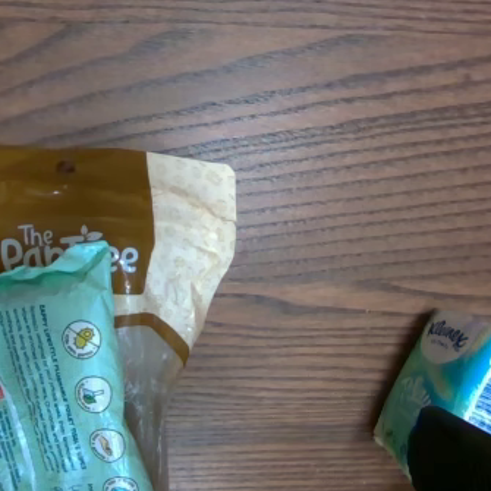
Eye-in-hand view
Q: From the jaws, how far left or right is the brown pouch near (59,227)? Answer in inches. Answer in a sentence.
A: The lateral offset of the brown pouch near (59,227) from the gripper fingertips is 2 inches left.
Q: If we only count the gripper's forward direction, how far is the brown pouch near (59,227) from the fingertips? Answer in inches. Answer in a sentence.
A: Moving straight along its axis, the tool tip reaches the level of the brown pouch near (59,227) after 4 inches.
Q: What forward advance puts the fingertips level with the teal pack near (37,390)? Answer in inches. Answer in a sentence.
A: The approach depth from the fingertips to the teal pack near (37,390) is about 2 inches.
Q: In which direction and by how much should the end effector translate sideways to align with the teal pack near (37,390)? Answer in inches. Answer in a sentence.
A: To be in line with the teal pack near (37,390), the fingertips should slide 2 inches left.
